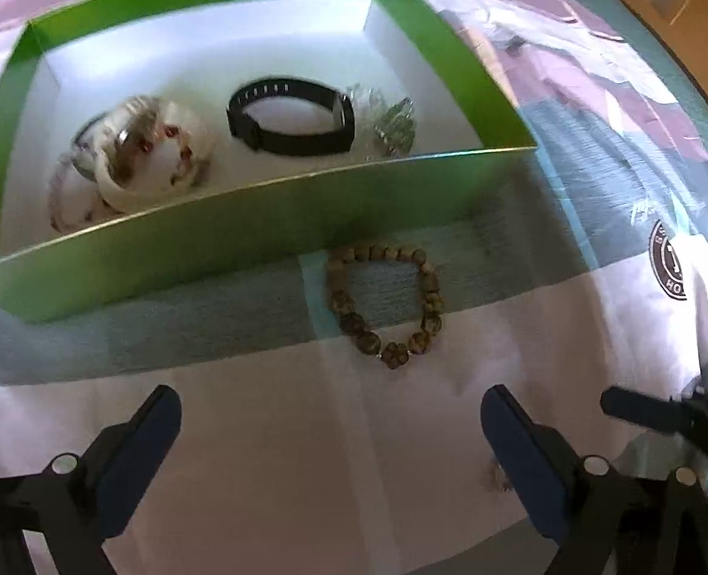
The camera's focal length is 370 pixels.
Prompt: Do you think the surface at <127, 466> or the surface at <385, 71> is closer to the camera?
Response: The surface at <127, 466>.

Prompt: depth from camera for the surface at <565, 501>
[inches]
Response: Roughly 2.4 inches.

Prompt: i need the depth for the surface at <387, 472>
[inches]
Response: Roughly 6.4 inches.

Prompt: What's the length of the vector from the surface at <546, 297> to the surface at <127, 466> (inches)?
Response: Roughly 9.2 inches.

Prompt: Tell which is farther away: the surface at <546, 297> or the surface at <354, 39>.
Response: The surface at <354, 39>.

Prompt: I'd like the distance from the camera to the surface at <82, 295>. [inches]
Response: Roughly 5.4 inches.

